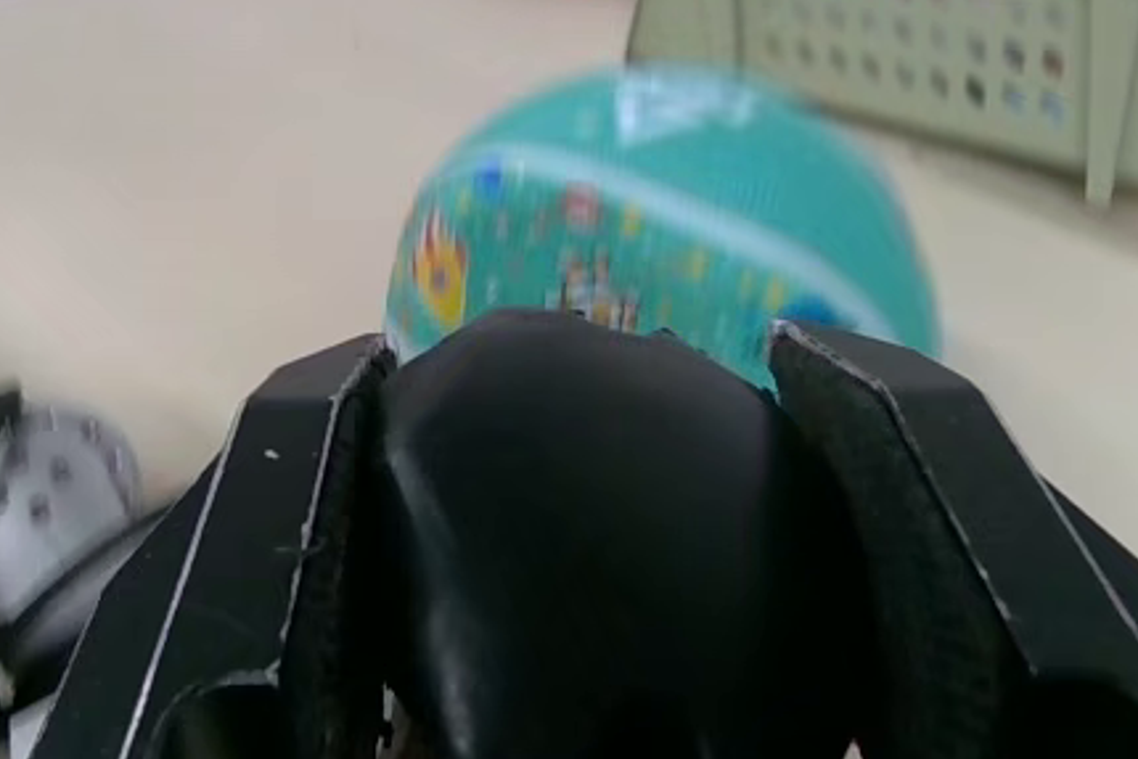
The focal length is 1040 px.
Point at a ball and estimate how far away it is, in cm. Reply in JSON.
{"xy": [668, 212], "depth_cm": 27.5}
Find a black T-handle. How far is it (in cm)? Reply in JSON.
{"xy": [602, 596], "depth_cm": 6.6}
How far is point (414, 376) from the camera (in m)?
0.082
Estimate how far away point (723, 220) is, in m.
0.272
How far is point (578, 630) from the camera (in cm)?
6.5
